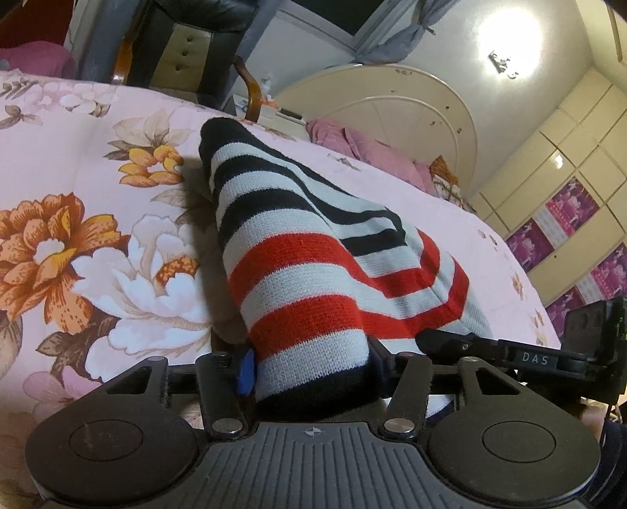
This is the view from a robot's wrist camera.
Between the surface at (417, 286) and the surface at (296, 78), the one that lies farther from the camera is the surface at (296, 78).
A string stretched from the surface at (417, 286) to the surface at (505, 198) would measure 295.2 cm.
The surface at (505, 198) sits 242.9 cm from the camera.
